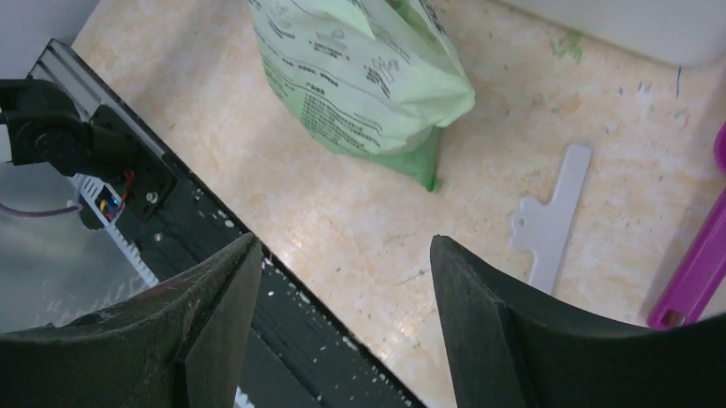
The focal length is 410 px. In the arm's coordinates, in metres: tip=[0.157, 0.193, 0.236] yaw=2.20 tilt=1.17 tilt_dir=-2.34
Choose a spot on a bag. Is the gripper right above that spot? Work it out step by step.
Bag: pixel (365, 73)
Where the gripper would land: (450, 272)
Error right in the image ≈ -0.039 m
Error up in the image ≈ 0.145 m
Image right, in the arm's axes = (cos(yaw), sin(yaw)) = (cos(2.20), sin(2.20)) = (-0.589, 0.808)
Image up, in the arm's axes = (-sin(yaw), cos(yaw)) = (-0.808, -0.589)
Move = error right × image right + error up × image up = -0.039 × (-0.589, 0.808) + 0.145 × (-0.808, -0.589) = (-0.094, -0.117) m
New position = tip + move = (0.157, 0.193) + (-0.094, -0.117) = (0.063, 0.076) m
Length of the move = √((-0.094)² + (-0.117)²) = 0.150 m
Lined up (within 0.02 m)? 0.150 ≥ 0.02, so no
